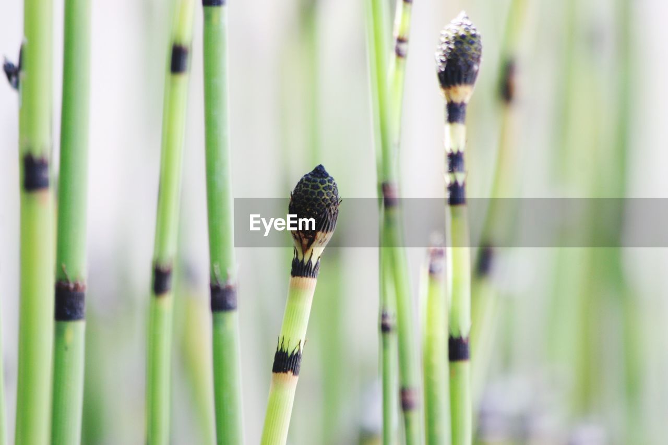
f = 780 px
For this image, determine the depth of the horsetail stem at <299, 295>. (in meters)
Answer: About 0.221 meters.
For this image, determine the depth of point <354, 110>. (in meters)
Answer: About 0.343 meters.
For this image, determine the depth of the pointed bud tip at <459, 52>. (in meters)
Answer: About 0.254 meters.
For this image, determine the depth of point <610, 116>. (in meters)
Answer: About 0.354 meters.
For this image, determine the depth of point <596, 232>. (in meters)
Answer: About 0.356 meters.
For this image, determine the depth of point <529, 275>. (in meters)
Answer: About 0.357 meters.
